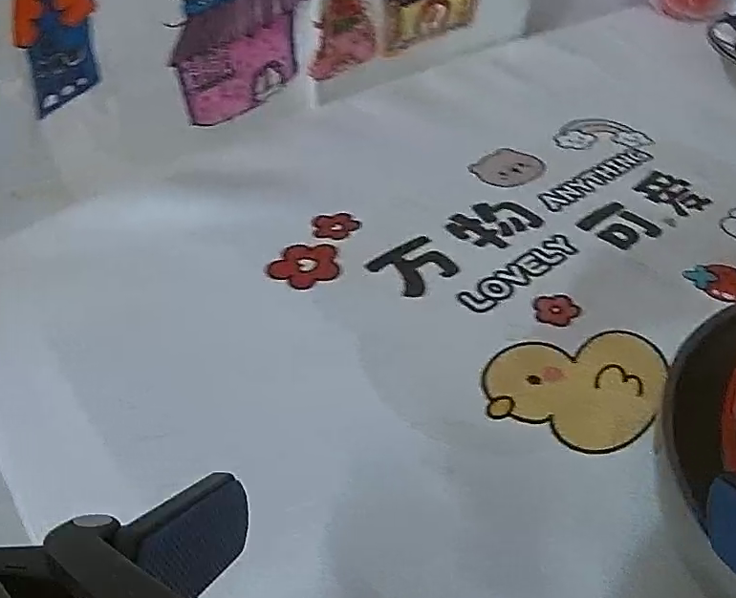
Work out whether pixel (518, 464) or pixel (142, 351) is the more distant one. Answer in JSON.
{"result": "pixel (142, 351)"}

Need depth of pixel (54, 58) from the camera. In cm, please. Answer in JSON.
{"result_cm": 31.5}

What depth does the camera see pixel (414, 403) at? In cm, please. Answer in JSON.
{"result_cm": 24.6}

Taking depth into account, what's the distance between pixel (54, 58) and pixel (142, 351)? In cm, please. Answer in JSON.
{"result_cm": 15.8}

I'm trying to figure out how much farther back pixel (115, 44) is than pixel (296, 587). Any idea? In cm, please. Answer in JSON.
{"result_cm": 13.7}

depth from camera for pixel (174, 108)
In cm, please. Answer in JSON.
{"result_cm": 37.3}

